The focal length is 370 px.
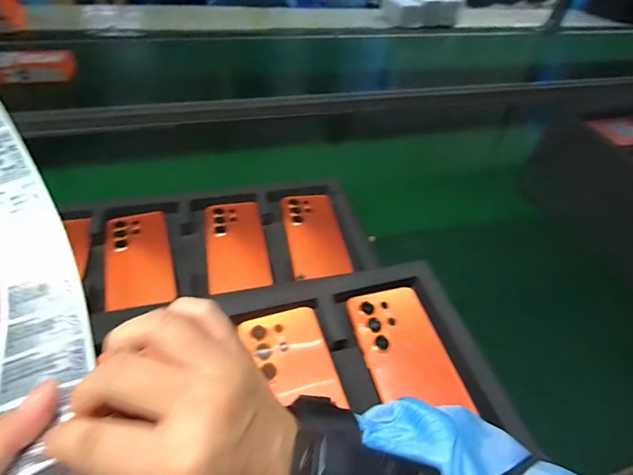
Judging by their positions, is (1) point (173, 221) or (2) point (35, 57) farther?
(2) point (35, 57)

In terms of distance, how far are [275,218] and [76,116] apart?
21.82 inches

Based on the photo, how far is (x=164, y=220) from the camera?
549mm

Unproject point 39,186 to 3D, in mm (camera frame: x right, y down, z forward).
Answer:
(-205, -38, 276)

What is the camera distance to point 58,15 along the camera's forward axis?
122.4 centimetres

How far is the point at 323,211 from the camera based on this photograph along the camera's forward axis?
0.585m

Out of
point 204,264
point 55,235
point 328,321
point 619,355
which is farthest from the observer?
point 619,355

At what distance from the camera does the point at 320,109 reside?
97.0 centimetres

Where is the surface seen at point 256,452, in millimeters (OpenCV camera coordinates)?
(-26, 94, 162)

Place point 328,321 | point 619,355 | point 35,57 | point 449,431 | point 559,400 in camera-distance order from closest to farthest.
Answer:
point 449,431 → point 328,321 → point 619,355 → point 559,400 → point 35,57

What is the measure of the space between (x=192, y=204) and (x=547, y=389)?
757mm

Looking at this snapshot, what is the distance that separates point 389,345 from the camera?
1.203 ft

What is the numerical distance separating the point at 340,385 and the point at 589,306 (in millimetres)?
614

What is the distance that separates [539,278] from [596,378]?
213 mm

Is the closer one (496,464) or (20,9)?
(496,464)

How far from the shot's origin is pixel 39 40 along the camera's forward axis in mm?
1081

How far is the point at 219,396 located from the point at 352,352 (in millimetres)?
230

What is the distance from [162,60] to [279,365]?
145.3 centimetres

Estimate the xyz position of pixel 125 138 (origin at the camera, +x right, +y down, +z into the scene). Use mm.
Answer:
(-406, -211, 793)

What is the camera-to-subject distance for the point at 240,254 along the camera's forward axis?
51.0 centimetres

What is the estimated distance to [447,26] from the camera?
140.1 centimetres

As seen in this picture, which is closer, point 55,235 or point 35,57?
point 55,235

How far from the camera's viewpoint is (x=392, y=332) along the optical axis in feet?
1.233
